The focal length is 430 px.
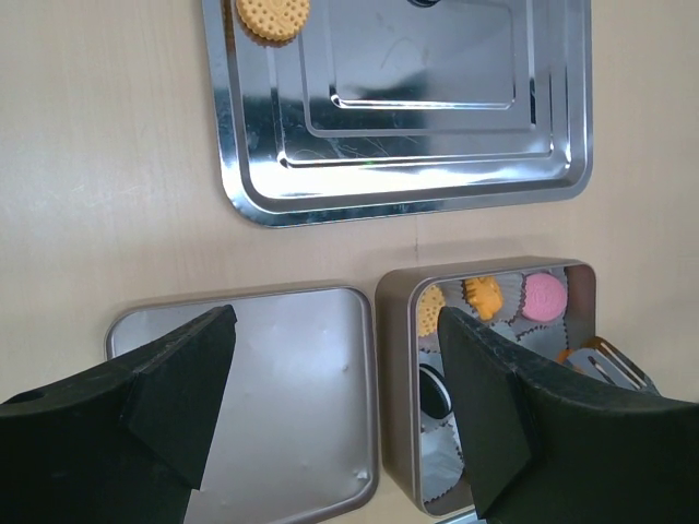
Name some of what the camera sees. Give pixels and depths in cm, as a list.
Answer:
- lid [263, 415]: 31.5 cm

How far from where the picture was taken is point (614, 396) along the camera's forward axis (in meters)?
0.07

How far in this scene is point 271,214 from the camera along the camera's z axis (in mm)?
297

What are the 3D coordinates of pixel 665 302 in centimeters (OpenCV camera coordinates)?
(36.6, 4.1, 49.3)

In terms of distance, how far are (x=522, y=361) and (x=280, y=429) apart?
0.876 feet

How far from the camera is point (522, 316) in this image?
377 mm

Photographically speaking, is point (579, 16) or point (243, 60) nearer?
point (243, 60)

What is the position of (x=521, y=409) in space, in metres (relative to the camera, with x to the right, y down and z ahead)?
(0.031, 0.026, 0.077)

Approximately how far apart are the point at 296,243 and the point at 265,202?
38 millimetres

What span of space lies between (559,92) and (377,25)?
0.634 ft

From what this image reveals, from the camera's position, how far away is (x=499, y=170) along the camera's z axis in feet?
1.25

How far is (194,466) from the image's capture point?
11.2 cm

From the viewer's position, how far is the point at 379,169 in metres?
0.33

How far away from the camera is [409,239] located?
35.2 centimetres

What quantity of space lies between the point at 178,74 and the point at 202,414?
0.24 meters

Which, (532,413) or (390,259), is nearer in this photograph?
(532,413)

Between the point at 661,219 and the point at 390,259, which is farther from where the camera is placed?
the point at 661,219

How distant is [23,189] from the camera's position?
0.25 m
